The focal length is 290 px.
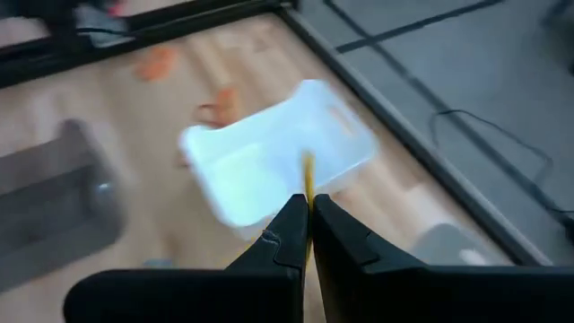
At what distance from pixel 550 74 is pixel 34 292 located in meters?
2.71

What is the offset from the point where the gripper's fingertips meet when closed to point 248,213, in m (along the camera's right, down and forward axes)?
(-0.058, 0.047, 0.256)

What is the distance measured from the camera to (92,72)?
482mm

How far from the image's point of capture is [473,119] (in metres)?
1.68

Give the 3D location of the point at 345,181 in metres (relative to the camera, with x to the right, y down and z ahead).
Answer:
(0.073, 0.027, 0.363)

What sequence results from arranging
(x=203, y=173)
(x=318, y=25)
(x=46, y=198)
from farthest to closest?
(x=318, y=25), (x=46, y=198), (x=203, y=173)

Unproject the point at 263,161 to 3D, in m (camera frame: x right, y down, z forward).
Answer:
(-0.033, 0.001, 0.407)

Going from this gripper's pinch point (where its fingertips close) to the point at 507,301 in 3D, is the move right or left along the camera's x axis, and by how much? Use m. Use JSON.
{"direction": "right", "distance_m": 0.017}

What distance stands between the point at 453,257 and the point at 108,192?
0.42 meters

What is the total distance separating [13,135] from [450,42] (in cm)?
242.0

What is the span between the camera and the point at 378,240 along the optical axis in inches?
2.79

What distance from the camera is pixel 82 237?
1.110 ft

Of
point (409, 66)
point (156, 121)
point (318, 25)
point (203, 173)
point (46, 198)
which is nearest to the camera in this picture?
point (203, 173)

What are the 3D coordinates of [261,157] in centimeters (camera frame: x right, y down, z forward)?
(-3.5, -0.4, 41.0)

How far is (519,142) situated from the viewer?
1609 millimetres

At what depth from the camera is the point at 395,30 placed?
2117 mm

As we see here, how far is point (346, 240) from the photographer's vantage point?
0.07 metres

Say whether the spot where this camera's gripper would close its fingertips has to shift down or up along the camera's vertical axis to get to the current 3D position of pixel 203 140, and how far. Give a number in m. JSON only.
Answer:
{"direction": "up", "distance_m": 0.042}

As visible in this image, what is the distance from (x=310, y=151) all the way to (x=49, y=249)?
1.105 ft

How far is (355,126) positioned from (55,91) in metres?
0.46

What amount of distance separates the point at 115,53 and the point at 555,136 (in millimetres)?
2156

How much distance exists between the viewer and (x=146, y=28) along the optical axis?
525 millimetres

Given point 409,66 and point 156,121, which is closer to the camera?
point 156,121

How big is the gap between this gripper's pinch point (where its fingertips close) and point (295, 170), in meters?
0.29

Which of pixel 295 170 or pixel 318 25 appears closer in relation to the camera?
pixel 295 170

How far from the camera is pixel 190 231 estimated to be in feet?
1.16

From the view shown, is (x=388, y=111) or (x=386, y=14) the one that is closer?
(x=388, y=111)
